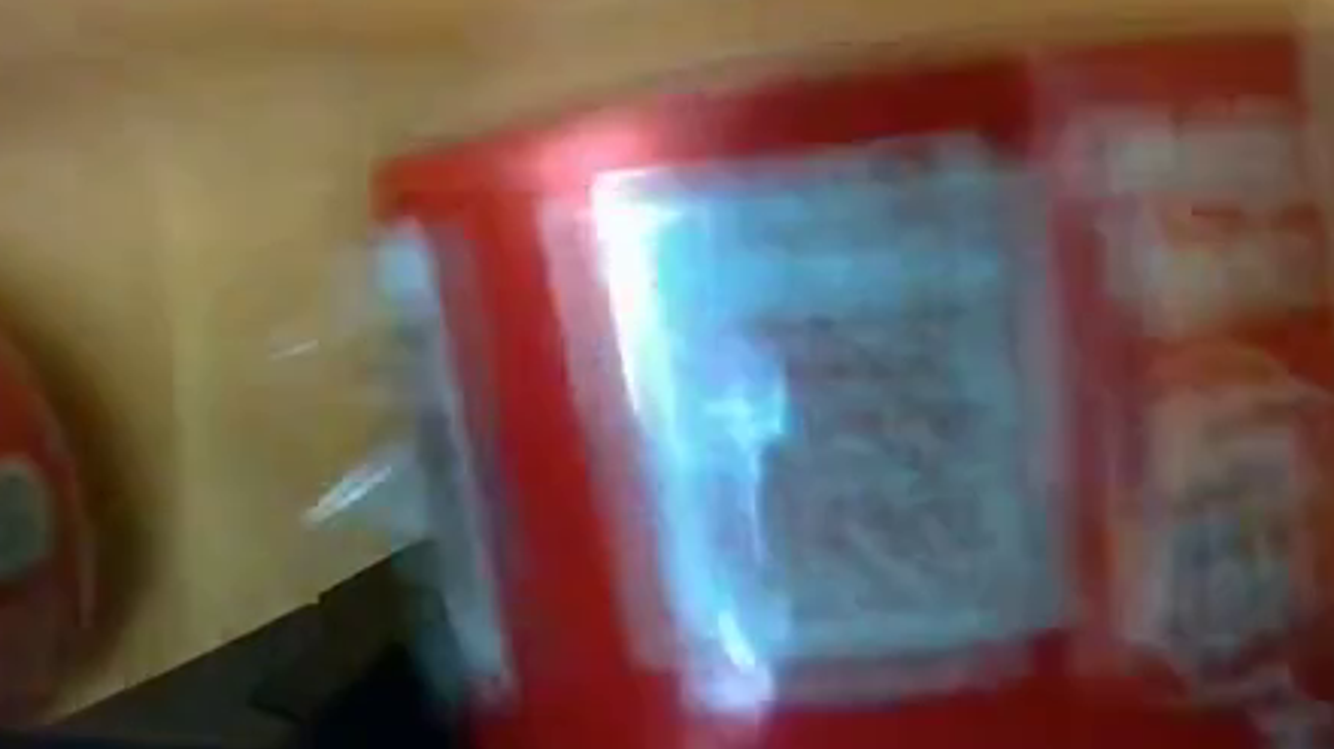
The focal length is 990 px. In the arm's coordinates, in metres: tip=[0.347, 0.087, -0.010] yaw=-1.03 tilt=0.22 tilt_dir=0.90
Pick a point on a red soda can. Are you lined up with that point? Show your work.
Red soda can: pixel (895, 444)
Where the gripper would land: (900, 528)
Error right in the image ≈ 0.000 m
Error up in the image ≈ 0.021 m
Image right, in the arm's axes = (cos(yaw), sin(yaw)) = (cos(-1.03), sin(-1.03)) = (0.515, -0.857)
Image up, in the arm's axes = (-sin(yaw), cos(yaw)) = (0.857, 0.515)
Move = error right × image right + error up × image up = 0.000 × (0.515, -0.857) + 0.021 × (0.857, 0.515) = (0.018, 0.011) m
New position = tip + move = (0.347, 0.087) + (0.018, 0.011) = (0.365, 0.098) m
Length of the move = √(0.018² + 0.011²) = 0.021 m
Lined up (within 0.02 m)? 0.021 ≥ 0.02, so no
